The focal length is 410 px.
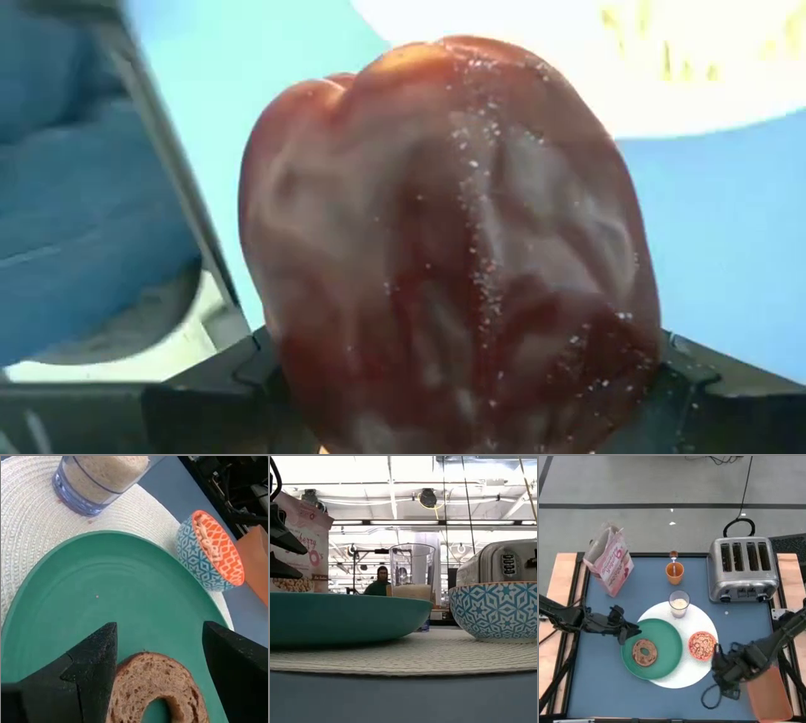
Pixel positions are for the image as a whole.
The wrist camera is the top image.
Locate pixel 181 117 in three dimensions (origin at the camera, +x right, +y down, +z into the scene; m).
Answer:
(-0.143, -0.070, 0.256)

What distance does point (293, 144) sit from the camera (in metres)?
0.069

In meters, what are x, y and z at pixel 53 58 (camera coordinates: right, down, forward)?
(-0.221, -0.106, 0.252)

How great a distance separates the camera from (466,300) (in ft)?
0.203

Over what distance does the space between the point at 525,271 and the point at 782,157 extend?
23.8 cm

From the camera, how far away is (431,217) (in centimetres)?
6.1

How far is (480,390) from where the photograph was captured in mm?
63

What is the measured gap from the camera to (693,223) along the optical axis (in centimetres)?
23.0

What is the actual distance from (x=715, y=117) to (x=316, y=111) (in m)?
0.216

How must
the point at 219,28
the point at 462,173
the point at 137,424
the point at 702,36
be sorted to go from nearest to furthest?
the point at 137,424
the point at 462,173
the point at 702,36
the point at 219,28

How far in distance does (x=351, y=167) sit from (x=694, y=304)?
264 mm

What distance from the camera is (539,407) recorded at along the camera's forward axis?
6.4 cm

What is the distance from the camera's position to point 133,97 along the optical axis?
25.8 centimetres

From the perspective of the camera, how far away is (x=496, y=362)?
0.062 m

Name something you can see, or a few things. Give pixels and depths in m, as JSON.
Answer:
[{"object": "red pepper", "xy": [454, 252], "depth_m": 0.061}]

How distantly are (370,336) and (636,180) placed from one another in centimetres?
21.6

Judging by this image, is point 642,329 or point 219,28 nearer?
point 642,329

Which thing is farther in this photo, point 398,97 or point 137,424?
point 398,97
